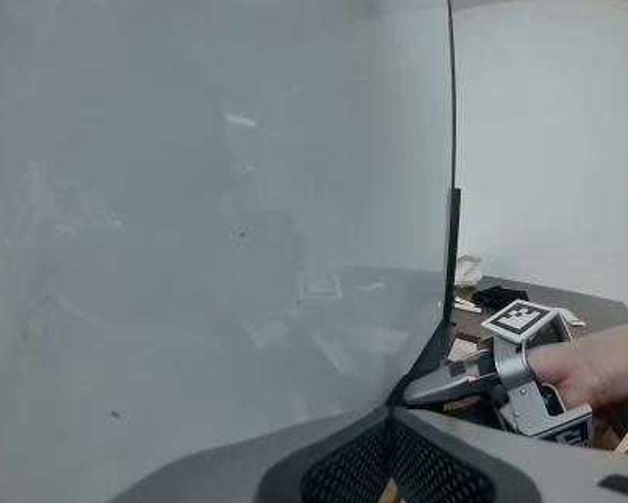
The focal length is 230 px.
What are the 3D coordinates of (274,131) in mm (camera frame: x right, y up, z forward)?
(-23, 64, 127)

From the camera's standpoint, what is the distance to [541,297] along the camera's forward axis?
728mm

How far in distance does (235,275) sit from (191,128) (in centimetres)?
6.7

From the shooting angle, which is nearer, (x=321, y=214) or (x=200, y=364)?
(x=200, y=364)

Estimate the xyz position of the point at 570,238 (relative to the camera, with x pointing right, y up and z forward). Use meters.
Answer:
(1.257, 0.136, 0.745)

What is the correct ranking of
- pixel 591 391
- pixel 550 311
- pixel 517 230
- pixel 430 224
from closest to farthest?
pixel 591 391
pixel 550 311
pixel 430 224
pixel 517 230

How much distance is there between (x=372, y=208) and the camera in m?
0.209

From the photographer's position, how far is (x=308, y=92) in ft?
0.465

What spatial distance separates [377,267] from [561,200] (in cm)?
131.0

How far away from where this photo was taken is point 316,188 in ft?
0.509

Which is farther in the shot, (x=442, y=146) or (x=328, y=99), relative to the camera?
(x=442, y=146)

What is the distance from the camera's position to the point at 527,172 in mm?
908

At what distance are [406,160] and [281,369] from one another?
26.0cm

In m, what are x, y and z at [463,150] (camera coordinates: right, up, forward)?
(0.833, 0.640, 1.184)

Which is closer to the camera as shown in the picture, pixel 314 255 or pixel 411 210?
pixel 314 255

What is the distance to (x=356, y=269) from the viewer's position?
19.5 cm

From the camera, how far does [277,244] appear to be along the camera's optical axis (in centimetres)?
13.4

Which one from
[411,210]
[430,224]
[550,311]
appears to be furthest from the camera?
[430,224]

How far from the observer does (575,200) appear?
0.716 meters

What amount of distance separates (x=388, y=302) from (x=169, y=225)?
0.712 ft

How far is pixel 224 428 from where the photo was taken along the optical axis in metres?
0.103

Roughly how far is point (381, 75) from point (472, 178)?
1.287m

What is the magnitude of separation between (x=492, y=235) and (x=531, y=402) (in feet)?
4.244
